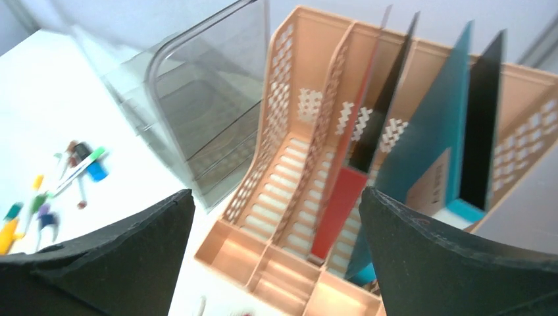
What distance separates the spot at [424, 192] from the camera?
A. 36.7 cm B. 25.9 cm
B
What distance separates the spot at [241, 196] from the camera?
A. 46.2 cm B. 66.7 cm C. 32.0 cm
A
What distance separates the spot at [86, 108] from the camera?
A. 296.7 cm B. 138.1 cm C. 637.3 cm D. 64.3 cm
D
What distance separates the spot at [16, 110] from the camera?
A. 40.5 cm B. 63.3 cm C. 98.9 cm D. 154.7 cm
B
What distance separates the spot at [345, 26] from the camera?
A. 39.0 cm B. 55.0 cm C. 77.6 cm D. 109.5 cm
A
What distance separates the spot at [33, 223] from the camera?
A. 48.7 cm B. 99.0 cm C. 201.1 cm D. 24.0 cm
A
